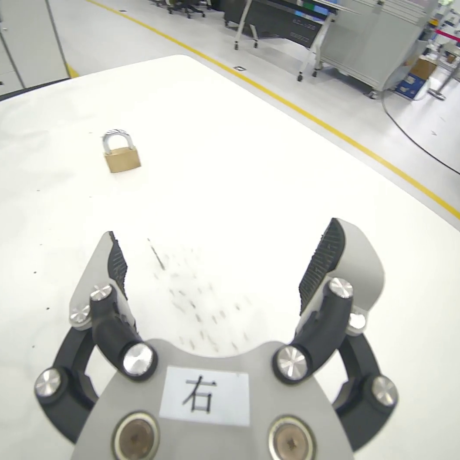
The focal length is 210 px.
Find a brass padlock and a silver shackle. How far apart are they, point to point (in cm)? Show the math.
Brass padlock: pixel (123, 158), depth ≈ 29.9 cm
Silver shackle: pixel (110, 133), depth ≈ 27.0 cm
Offset across the image ≈ 2.6 cm
Depth offset = 29.9 − 27.0 = 2.9 cm
Total distance = √(offset across the image² + depth offset²) = √(2.6² + 2.9²) = 3.9 cm
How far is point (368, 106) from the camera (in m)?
2.143
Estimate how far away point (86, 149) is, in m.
0.331
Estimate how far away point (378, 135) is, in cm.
183.0
